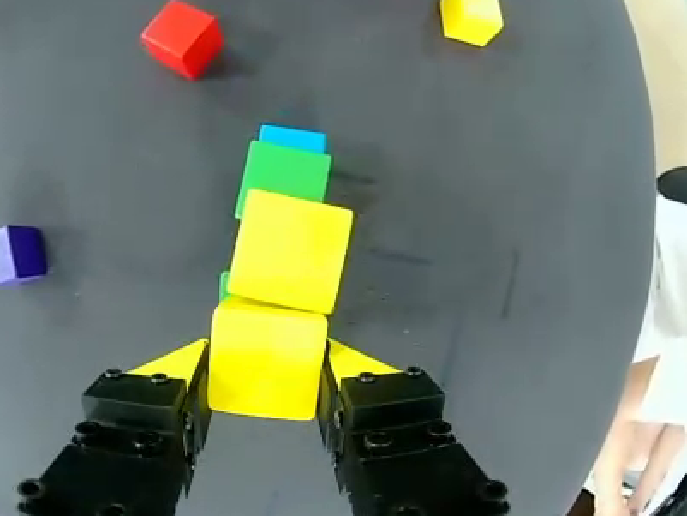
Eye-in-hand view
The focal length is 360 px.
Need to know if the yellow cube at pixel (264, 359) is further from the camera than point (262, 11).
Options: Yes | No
No

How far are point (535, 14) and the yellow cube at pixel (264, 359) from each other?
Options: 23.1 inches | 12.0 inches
12.0 inches

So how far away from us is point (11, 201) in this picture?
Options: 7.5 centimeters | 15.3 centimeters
15.3 centimeters

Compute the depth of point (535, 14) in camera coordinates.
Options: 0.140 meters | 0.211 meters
0.211 meters

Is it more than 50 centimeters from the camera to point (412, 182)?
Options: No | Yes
No

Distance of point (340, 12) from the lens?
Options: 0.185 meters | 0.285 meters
0.185 meters

